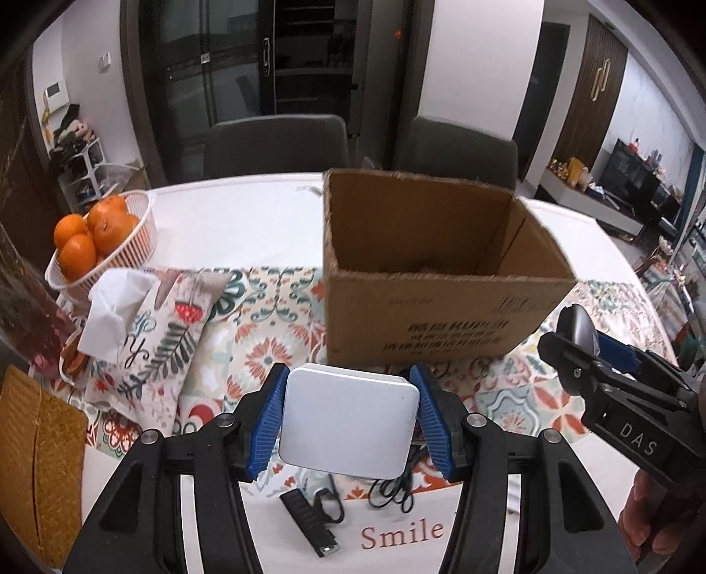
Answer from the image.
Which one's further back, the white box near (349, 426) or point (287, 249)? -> Point (287, 249)
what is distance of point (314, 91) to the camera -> 2.335m
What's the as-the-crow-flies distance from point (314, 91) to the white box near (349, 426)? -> 3.274m
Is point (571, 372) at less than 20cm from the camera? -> Yes
